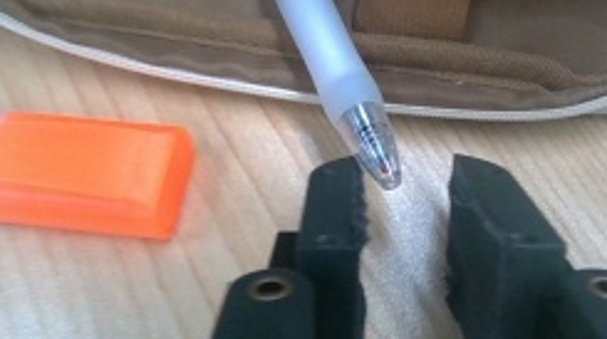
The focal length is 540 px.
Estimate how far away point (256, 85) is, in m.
0.122
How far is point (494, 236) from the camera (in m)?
0.071
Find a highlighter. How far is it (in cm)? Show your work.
Pixel: (75, 174)
Edge pixels: (5, 221), (15, 113)
Apparent size = √((15 - 5)² + (221 - 113)²) = 108 px
Actual size ≈ 2.3 cm
Depth = focal length × actual size / apparent size = 540 × 2.3 / 108 = 11.5 cm
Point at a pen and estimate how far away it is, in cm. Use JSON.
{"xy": [350, 95], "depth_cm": 9.4}
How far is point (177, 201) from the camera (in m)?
0.112
